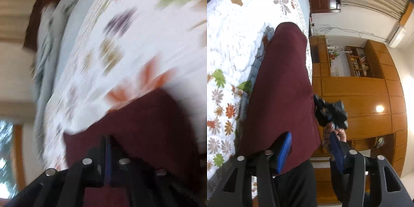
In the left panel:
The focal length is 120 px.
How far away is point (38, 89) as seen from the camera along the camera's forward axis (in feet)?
4.07

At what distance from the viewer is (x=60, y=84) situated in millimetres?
730

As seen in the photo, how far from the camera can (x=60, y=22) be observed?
36.92 inches

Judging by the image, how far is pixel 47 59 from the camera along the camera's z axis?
3.293 ft

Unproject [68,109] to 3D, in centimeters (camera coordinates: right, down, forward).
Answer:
(-15.5, 2.4, 49.6)

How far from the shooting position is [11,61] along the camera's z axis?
1787 millimetres

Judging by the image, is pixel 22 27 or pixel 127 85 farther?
pixel 22 27

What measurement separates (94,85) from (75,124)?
16.6cm

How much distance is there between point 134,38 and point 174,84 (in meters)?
0.11

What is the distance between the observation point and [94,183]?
62mm

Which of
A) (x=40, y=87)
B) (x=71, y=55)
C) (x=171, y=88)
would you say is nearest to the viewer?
(x=171, y=88)

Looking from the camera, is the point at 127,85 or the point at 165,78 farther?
the point at 127,85

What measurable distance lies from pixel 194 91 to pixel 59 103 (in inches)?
27.91

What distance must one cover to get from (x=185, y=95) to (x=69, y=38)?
0.85 metres

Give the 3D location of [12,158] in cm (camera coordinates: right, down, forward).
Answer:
(-148.0, 85.4, 128.1)

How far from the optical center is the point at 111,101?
222 millimetres

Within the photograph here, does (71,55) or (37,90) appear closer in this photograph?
(71,55)

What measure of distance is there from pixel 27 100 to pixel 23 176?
128.0 centimetres

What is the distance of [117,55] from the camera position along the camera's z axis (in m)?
0.21

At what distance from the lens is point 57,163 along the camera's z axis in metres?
0.62

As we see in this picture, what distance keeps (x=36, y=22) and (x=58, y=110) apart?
1.68 metres

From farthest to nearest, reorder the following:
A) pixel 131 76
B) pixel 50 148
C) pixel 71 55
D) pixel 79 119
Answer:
pixel 50 148, pixel 71 55, pixel 79 119, pixel 131 76

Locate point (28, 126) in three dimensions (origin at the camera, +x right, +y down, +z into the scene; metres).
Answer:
(-1.285, 0.379, 1.652)
